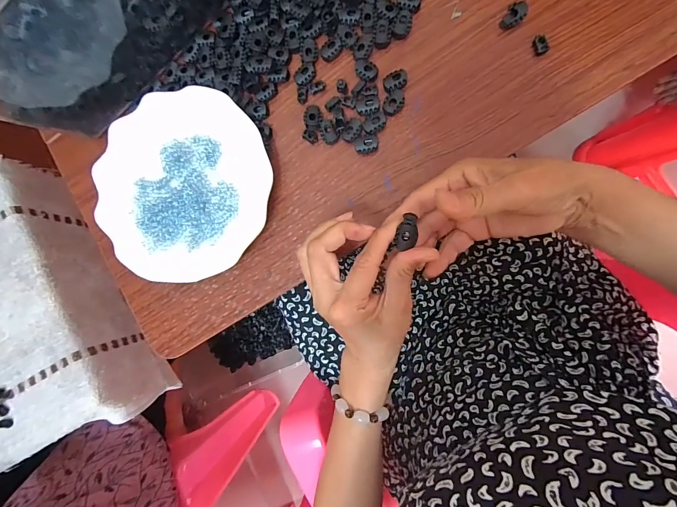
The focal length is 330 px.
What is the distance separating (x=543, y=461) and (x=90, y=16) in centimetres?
52.4

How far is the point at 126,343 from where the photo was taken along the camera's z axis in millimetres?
459

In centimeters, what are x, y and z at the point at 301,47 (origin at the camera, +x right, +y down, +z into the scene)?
(-3.6, -20.0, 31.6)

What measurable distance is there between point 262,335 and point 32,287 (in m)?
0.52

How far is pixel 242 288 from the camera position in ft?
1.10

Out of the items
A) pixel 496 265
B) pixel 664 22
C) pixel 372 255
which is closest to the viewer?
pixel 372 255

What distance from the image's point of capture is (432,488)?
0.745 ft

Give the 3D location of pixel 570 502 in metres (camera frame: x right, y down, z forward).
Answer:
(0.126, 0.135, 0.176)

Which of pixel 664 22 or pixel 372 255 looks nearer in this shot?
pixel 372 255

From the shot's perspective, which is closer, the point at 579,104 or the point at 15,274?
the point at 579,104

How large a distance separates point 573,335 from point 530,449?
0.19m

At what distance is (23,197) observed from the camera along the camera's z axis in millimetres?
426

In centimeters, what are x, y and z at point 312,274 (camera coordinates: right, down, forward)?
(-2.0, 1.7, 25.1)

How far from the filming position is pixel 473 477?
0.708 ft

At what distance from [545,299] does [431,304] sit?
0.439 feet

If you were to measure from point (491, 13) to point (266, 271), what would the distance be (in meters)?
0.32

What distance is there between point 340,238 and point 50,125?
0.30 metres

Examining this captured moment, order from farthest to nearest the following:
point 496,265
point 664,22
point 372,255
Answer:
point 496,265
point 664,22
point 372,255

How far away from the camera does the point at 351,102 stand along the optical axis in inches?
12.21

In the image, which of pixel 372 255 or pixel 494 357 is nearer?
pixel 372 255

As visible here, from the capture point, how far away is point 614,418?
21.5 cm

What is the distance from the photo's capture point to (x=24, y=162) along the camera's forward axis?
0.46 m

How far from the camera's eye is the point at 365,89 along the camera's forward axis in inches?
12.15
